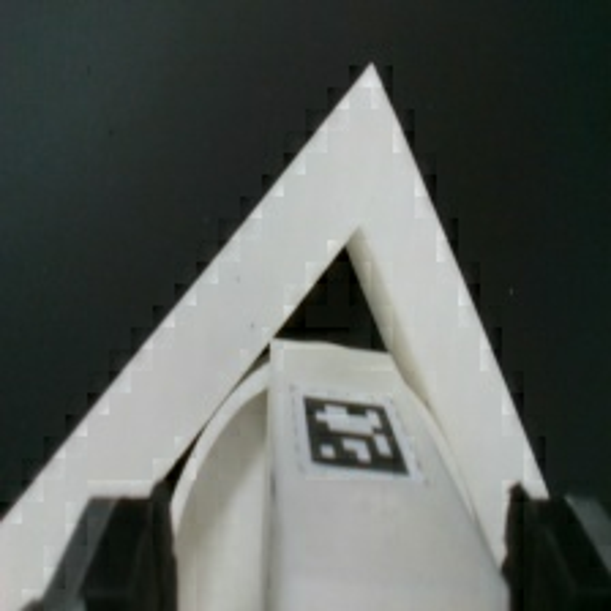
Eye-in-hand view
Out of pixel (208, 383) and pixel (323, 298), the one further from the camera is pixel (323, 298).
The direct distance between pixel (323, 298) and pixel (233, 473) works out to 4.7cm.
In camera coordinates, pixel (233, 473) has a depth of 14.6cm.
The range from the camera to pixel (55, 331) is 15.1cm.
In this image, the depth of pixel (83, 165) is roughly 15.3cm.
The camera sees pixel (424, 118) at a depth of 16.4cm.
Seen from the camera, pixel (495, 31) lies at a depth of 16.7cm.
